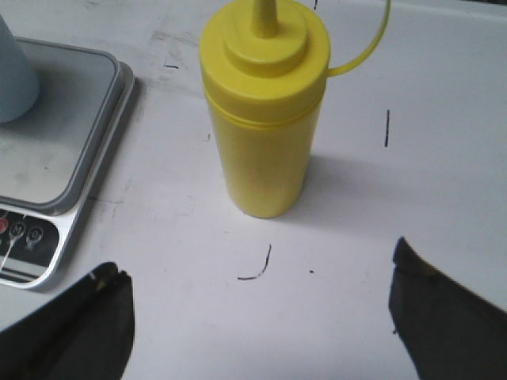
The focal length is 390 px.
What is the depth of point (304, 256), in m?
0.30
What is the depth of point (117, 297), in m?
0.10
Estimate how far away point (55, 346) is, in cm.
7.7
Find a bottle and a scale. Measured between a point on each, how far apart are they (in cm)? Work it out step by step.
Bottle: at (264, 49), depth ≈ 16.4 cm
Scale: at (53, 148), depth ≈ 30.6 cm
Gap across the image ≈ 16.2 cm
Depth gap = 30.6 − 16.4 = 14.2 cm
Total distance = √(gap across the image² + depth gap²) = √(16.2² + 14.2²) = 21.5 cm
